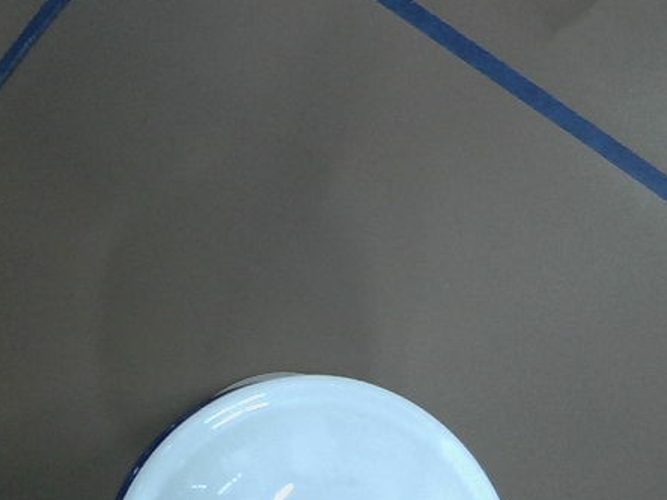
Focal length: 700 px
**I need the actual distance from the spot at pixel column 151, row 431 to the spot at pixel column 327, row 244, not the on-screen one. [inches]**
4.3 inches.

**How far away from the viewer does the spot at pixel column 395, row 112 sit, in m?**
0.311 metres.

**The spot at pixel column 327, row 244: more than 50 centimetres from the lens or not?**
Nope.

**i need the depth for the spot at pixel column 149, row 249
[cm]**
29.5 centimetres.

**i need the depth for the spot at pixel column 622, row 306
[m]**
0.316 metres.

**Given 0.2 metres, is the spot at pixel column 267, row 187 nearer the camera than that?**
Nope.

